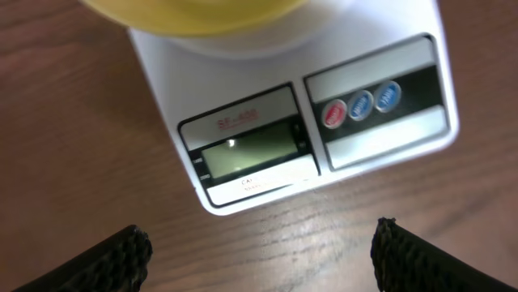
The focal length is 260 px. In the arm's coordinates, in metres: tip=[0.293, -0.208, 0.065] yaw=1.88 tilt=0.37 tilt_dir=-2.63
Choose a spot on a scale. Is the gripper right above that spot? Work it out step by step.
Scale: pixel (290, 120)
Spot straight below the gripper: (267, 194)
Offset right in the picture: about 0.013 m
Offset up in the picture: about 0.043 m
Picture right, in the arm's axes = (cos(yaw), sin(yaw)) = (cos(1.88), sin(1.88)) = (-0.304, 0.953)
Picture up, in the arm's axes = (-sin(yaw), cos(yaw)) = (-0.953, -0.304)
Move = offset right * picture right + offset up * picture up = 0.013 * (-0.304, 0.953) + 0.043 * (-0.953, -0.304) = (-0.045, -0.001) m
Target = tip + move = (0.293, -0.208) + (-0.045, -0.001) = (0.248, -0.209) m
Distance to move = sqrt((-0.045)^2 + (-0.001)^2) = 0.045 m
Lined up (within 0.02 m)? 0.045 >= 0.02, so no
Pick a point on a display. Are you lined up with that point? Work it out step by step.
Display: pixel (244, 152)
Spot straight below the gripper: (267, 194)
Offset right in the picture: about -0.013 m
Offset up in the picture: about 0.025 m
Picture right, in the arm's axes = (cos(yaw), sin(yaw)) = (cos(1.88), sin(1.88)) = (-0.304, 0.953)
Picture up, in the arm's axes = (-sin(yaw), cos(yaw)) = (-0.953, -0.304)
Move = offset right * picture right + offset up * picture up = -0.013 * (-0.304, 0.953) + 0.025 * (-0.953, -0.304) = (-0.020, -0.020) m
Target = tip + move = (0.293, -0.208) + (-0.020, -0.020) = (0.273, -0.228) m
Distance to move = sqrt((-0.020)^2 + (-0.020)^2) = 0.028 m
Lined up (within 0.02 m)? 0.028 >= 0.02, so no
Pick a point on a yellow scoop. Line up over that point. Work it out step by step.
Yellow scoop: pixel (133, 15)
Spot straight below the gripper: (267, 194)
Offset right in the picture: about -0.041 m
Offset up in the picture: about 0.077 m
Picture right, in the arm's axes = (cos(yaw), sin(yaw)) = (cos(1.88), sin(1.88)) = (-0.304, 0.953)
Picture up, in the arm's axes = (-sin(yaw), cos(yaw)) = (-0.953, -0.304)
Move = offset right * picture right + offset up * picture up = -0.041 * (-0.304, 0.953) + 0.077 * (-0.953, -0.304) = (-0.061, -0.062) m
Target = tip + move = (0.293, -0.208) + (-0.061, -0.062) = (0.232, -0.270) m
Distance to move = sqrt((-0.061)^2 + (-0.062)^2) = 0.087 m
Already lined up (within 0.02 m)? 0.087 >= 0.02, so no
